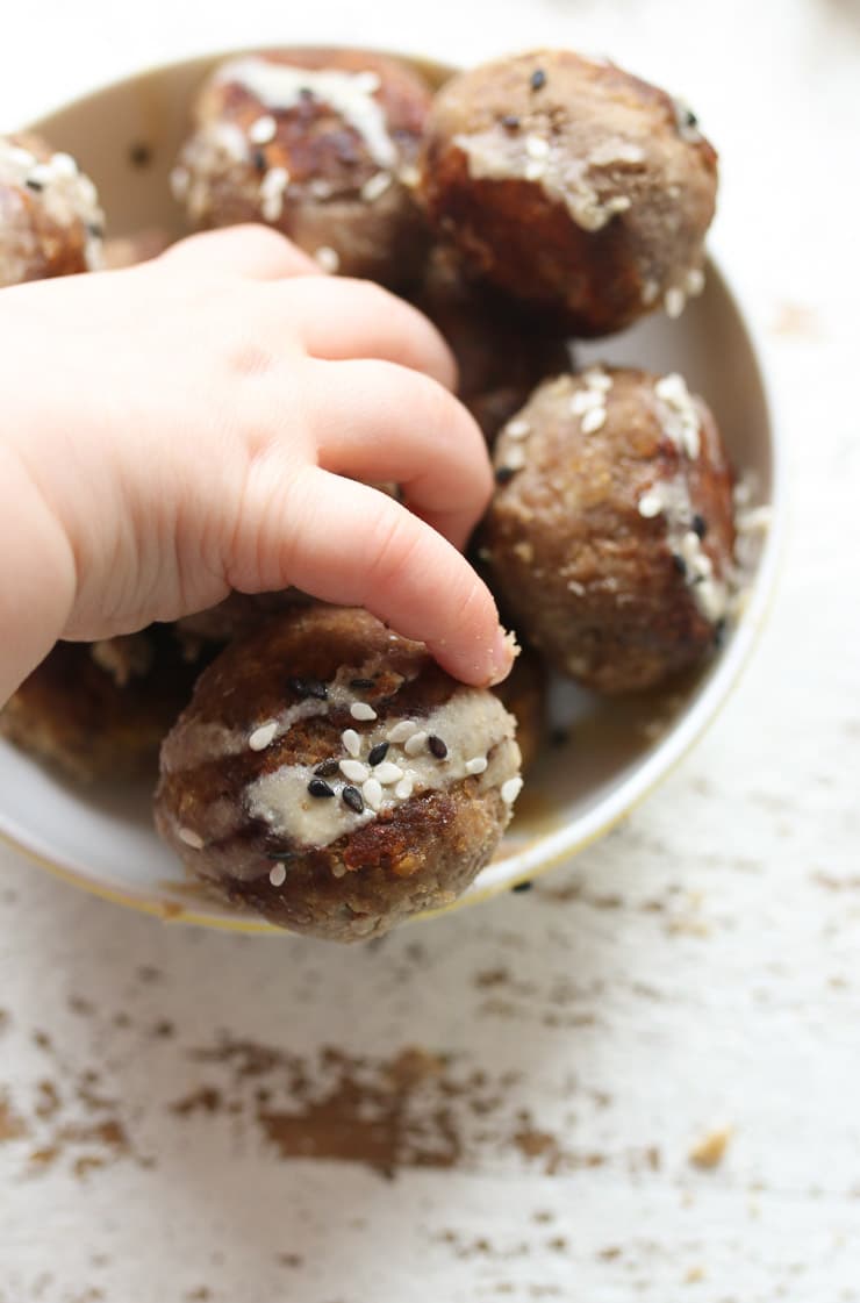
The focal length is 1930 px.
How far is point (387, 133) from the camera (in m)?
0.248
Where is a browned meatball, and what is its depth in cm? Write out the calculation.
Location: (335, 775)
Endpoints: (163, 765), (517, 788)
Span in the image = √((517 - 163)² + (788 - 765)²) = 355 px
Physical span ≈ 3.8 cm
Distance = focal length × physical span / span in the image = 1930 × 3.8 / 355 = 20.7 cm
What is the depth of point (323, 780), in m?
0.204
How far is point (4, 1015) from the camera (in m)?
0.269
